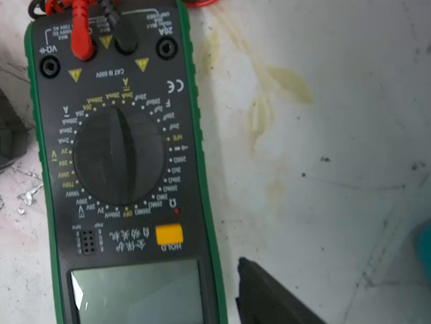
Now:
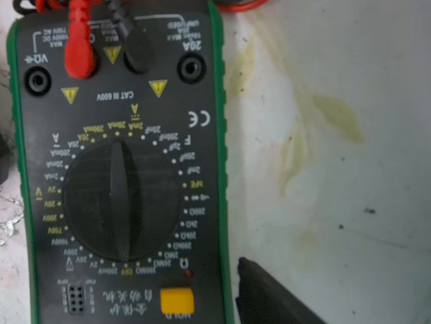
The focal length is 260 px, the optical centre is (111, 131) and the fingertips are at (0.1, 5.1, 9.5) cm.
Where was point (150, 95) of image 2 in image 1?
[136, 70]
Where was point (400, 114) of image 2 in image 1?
[339, 77]
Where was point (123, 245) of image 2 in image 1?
[123, 191]
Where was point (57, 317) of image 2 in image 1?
[73, 258]
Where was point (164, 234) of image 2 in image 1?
[155, 180]
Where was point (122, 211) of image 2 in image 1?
[121, 164]
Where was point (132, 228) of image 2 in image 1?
[129, 177]
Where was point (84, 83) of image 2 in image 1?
[86, 65]
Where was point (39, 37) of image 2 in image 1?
[50, 33]
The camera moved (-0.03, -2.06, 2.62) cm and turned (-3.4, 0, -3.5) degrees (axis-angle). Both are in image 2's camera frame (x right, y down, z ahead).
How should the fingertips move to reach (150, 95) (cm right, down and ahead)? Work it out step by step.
Same point in image 1: (136, 70)
Lens distortion: small
Corrected for the turn = (136, 70) rotated by (3.4, 0, 3.5) degrees = (141, 55)
Shift in y = 55 - 95 = -40 px
Pixels from centre = 55 - 131 = -76 px
Depth = (focal length × move down - pixels from centre × move ahead) / shift = (260 × (-2.06) - (-76) × 2.62) / (-40) = (-535.6 - (-199.12)) / (-40) = -336.48 / (-40) = 8.4 cm
Right of the camera = (x - centre x) × depth / focal length = (150 - 111) × 8.4 / 260 = 1.3 cm
Down from the camera = (y - centre y) × depth / focal length = (95 - 131) × 8.4 / 260 = -1.2 cm
From the fingertips = (right, down, depth) - fingertips = (1.3, -1.2, 8.4) - (0.1, 5.1, 9.5) = (1.2, -6.3, -1.1) cm
Between the fingers? no
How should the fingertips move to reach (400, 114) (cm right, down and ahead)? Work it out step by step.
Same point in image 1: (339, 77)
Lens distortion: small
Corrected for the turn = (339, 77) rotated by (3.4, 0, 3.5) degrees = (345, 75)
Shift in x = 345 - 400 = -55 px
Pixels from centre = 345 - 111 = 234 px
Depth = (focal length × move right - pixels from centre × move ahead) / shift = (260 × (-0.03) - 234 × 2.62) / (-55) = (-7.8 - 613.08) / (-55) = -620.88 / (-55) = 11.3 cm
Right of the camera = (x - centre x) × depth / focal length = (400 - 111) × 11.3 / 260 = 12.6 cm
Down from the camera = (y - centre y) × depth / focal length = (114 - 131) × 11.3 / 260 = -0.7 cm
From the fingertips = (right, down, depth) - fingertips = (12.6, -0.7, 11.3) - (0.1, 5.1, 9.5) = (12.5, -5.8, 1.8) cm
Between the fingers? no
